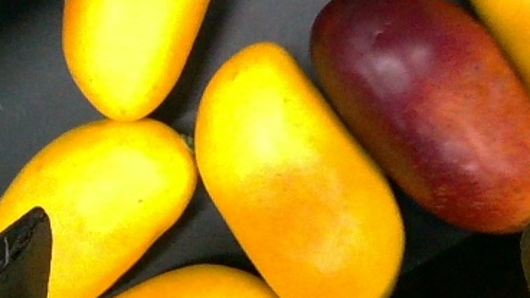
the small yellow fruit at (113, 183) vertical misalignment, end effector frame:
down by 61 millimetres
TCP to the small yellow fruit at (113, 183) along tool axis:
92 millimetres
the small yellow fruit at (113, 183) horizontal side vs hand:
left
